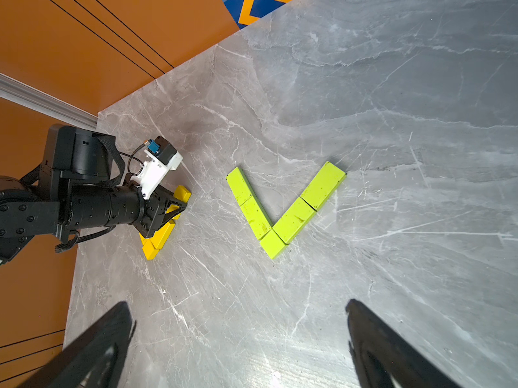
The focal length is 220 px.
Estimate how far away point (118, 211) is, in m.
0.329
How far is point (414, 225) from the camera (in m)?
0.252
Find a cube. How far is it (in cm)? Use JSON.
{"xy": [255, 214], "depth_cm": 34.8}
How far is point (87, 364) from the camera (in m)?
0.070
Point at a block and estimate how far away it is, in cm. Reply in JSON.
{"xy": [331, 175], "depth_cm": 29.8}
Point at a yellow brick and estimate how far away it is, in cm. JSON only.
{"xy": [158, 243], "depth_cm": 45.9}
